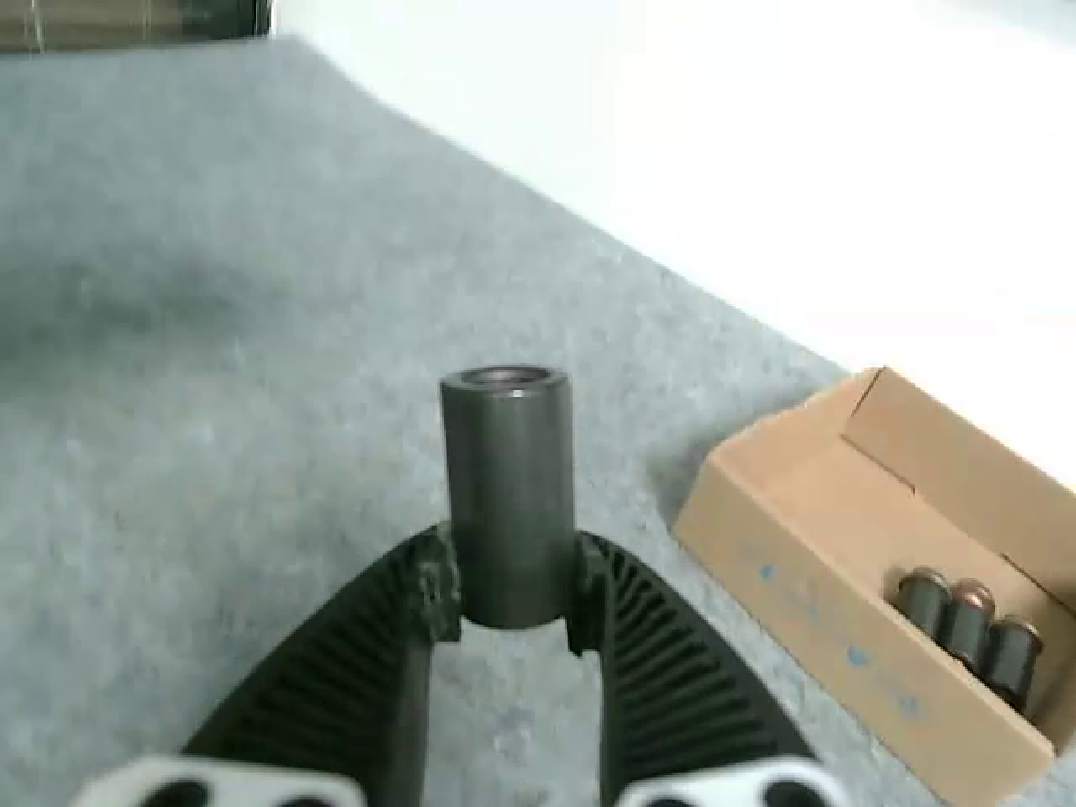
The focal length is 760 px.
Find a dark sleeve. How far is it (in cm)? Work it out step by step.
Location: (506, 498)
Edges: (449, 501), (574, 493)
Apparent size = √((574 - 449)² + (501 - 493)²) = 125 px
Physical size ≈ 2.0 cm
Distance = focal length × physical size / apparent size = 760 × 2.0 / 125 = 12.2 cm
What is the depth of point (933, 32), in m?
0.389
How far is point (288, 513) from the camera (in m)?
0.303
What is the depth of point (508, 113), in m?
0.579
